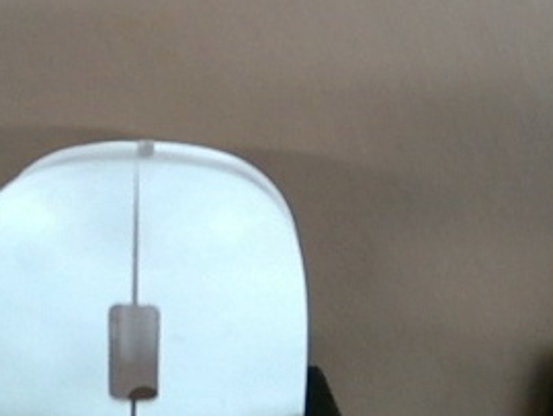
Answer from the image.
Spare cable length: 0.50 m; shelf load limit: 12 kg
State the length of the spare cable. The spare cable is 0.50 m long.
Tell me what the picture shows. A white computer mouse with a grey scroll wheel sits on a plain brown surface, with dark shapes at the lower right edge.
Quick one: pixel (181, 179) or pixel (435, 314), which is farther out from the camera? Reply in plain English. Between pixel (181, 179) and pixel (435, 314), the one that lies farther from the camera is pixel (435, 314).
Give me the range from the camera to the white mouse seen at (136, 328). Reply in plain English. The white mouse seen at (136, 328) has a depth from the camera of 12.6 centimeters.
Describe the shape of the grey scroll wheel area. It is a narrow upright rectangle with rounded corners.
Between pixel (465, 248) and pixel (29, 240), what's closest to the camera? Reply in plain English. Looking at pixel (465, 248) and pixel (29, 240), what sits nearer the lens is pixel (29, 240).
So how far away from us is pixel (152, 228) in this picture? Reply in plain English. Pixel (152, 228) lies at roughly 12.4 centimeters from the camera.
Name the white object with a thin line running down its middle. A computer mouse
